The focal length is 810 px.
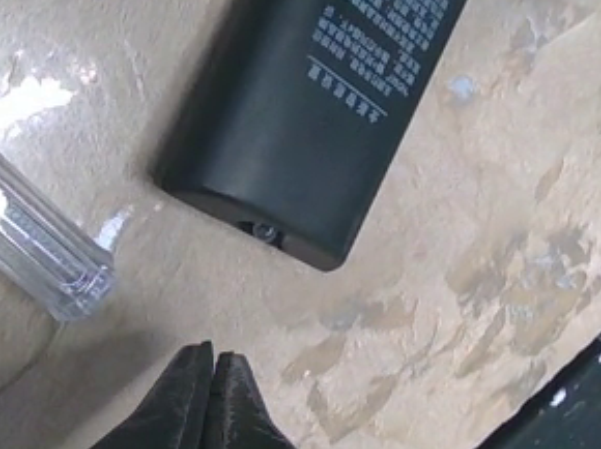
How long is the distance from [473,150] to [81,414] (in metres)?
0.115

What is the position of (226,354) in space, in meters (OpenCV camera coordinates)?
(-0.013, 0.023, 0.140)

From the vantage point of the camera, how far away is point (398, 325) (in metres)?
0.204

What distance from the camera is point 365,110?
0.518ft

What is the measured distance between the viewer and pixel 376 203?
0.618ft

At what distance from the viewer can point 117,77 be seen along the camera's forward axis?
0.140 metres

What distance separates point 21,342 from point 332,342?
0.076 meters

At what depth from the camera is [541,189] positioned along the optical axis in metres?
0.228

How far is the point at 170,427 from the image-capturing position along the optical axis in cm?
10.2

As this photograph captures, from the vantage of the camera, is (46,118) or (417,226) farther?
(417,226)

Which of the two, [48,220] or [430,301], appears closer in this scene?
[48,220]

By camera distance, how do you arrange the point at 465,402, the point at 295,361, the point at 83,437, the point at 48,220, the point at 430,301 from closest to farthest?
the point at 48,220 < the point at 83,437 < the point at 295,361 < the point at 430,301 < the point at 465,402

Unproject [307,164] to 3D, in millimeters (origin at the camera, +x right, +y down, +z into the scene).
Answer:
(1, -11, 152)

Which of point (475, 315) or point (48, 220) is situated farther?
point (475, 315)

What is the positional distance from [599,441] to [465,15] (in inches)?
6.44

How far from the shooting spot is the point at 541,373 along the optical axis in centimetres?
25.4

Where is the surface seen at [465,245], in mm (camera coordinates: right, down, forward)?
(43, 5, 213)

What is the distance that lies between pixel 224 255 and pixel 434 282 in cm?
6.7

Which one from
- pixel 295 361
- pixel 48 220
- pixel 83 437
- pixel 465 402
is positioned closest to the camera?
pixel 48 220

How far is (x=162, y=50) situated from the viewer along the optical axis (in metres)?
0.144

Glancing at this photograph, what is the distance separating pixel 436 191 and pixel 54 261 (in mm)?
102

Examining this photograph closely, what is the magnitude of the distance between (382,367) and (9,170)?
11.1 cm

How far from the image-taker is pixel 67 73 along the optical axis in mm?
134
